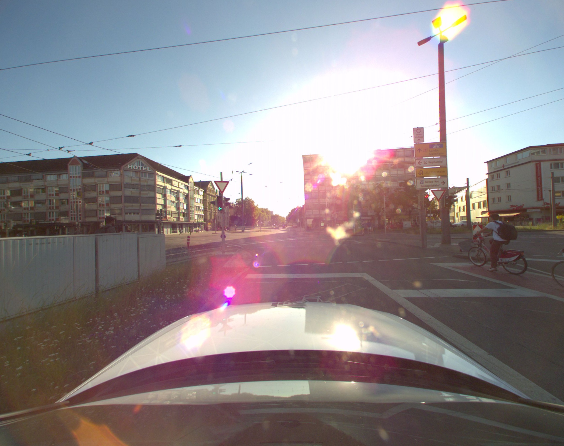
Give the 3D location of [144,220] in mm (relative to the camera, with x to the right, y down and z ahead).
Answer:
(-34765, -242, 51856)

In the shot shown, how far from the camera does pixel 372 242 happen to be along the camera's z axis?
645 inches

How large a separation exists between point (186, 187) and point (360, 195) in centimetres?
5470

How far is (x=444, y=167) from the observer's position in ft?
41.0

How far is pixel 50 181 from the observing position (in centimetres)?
5137

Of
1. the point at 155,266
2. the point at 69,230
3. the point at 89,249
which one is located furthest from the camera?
the point at 69,230

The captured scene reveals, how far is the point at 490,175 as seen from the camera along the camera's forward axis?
5269 centimetres

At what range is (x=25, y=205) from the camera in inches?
2077

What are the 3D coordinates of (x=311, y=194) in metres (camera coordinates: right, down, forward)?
(6.66, -7.03, 55.05)

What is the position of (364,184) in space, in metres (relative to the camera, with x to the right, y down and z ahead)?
(19.99, -9.28, 53.61)

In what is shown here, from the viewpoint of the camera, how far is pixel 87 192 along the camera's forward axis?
50.7 meters

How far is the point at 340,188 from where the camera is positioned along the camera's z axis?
48.6m

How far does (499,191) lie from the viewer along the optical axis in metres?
50.5

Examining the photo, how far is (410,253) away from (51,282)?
39.4 feet

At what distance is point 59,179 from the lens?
169ft

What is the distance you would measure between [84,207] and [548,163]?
102009mm

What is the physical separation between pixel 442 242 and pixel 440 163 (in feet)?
17.8

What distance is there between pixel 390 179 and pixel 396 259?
50.6 m

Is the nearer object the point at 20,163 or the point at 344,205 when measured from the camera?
the point at 344,205

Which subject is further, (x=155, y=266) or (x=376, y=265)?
(x=376, y=265)

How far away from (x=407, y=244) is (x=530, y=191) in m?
52.1

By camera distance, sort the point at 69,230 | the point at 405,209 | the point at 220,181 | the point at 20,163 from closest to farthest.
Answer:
the point at 220,181 < the point at 405,209 < the point at 69,230 < the point at 20,163

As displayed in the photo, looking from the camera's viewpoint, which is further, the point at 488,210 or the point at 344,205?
the point at 488,210
